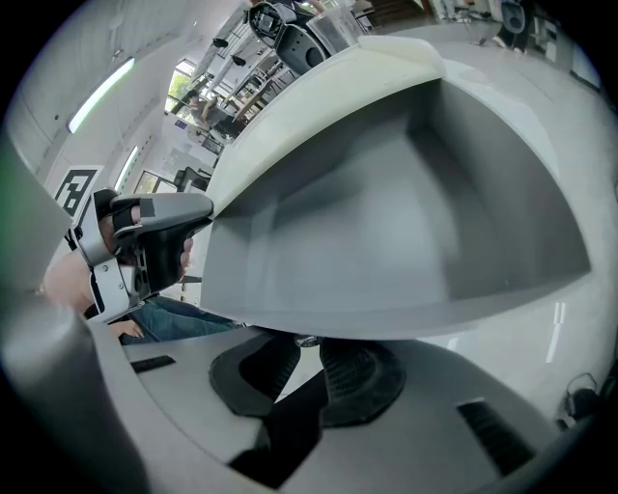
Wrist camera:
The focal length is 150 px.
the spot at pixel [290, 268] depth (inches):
5.3
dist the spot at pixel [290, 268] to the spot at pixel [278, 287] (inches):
0.9
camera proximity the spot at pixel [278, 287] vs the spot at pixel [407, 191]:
spot at pixel [407, 191]
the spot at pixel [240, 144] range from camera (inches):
6.3
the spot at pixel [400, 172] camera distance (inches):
3.9
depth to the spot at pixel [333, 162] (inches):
4.9
